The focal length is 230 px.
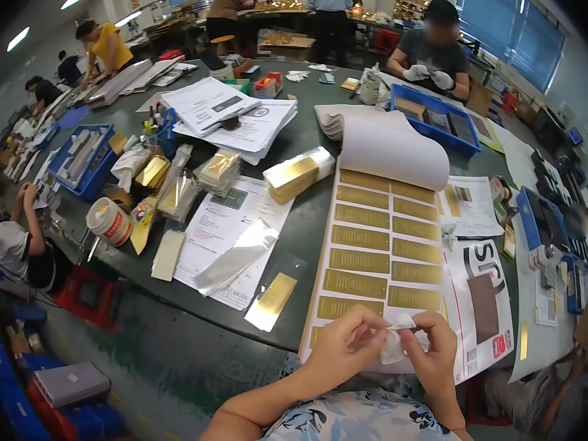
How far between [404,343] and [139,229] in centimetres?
60.7

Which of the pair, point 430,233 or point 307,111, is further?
point 307,111

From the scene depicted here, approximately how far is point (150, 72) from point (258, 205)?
1.20 metres

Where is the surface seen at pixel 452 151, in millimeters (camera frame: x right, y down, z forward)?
(515, -228, 577)

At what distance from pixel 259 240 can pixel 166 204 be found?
230 mm

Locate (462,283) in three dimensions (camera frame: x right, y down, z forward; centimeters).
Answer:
(39.4, 14.3, 40.1)

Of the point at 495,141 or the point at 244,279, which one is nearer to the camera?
the point at 244,279

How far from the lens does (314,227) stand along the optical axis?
47.8 centimetres

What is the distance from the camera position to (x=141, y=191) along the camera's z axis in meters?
0.53

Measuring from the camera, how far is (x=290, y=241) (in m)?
0.46

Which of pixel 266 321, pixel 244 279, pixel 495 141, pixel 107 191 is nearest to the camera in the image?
pixel 266 321

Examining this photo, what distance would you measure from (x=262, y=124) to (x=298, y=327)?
0.49 meters

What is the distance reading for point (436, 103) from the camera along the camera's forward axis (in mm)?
687

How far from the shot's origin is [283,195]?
0.50 metres

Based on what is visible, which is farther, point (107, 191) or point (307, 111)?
point (307, 111)

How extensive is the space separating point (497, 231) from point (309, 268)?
1.842 feet

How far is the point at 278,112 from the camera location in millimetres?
563

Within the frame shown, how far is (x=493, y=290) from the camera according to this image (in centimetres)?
37.7

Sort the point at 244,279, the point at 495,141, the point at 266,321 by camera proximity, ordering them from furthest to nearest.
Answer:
the point at 495,141 > the point at 244,279 > the point at 266,321

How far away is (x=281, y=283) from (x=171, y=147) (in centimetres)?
51.9

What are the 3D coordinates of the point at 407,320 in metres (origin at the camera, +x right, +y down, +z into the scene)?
(0.133, 0.116, 0.221)

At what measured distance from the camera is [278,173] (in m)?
0.48

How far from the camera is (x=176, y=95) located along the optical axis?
597 mm
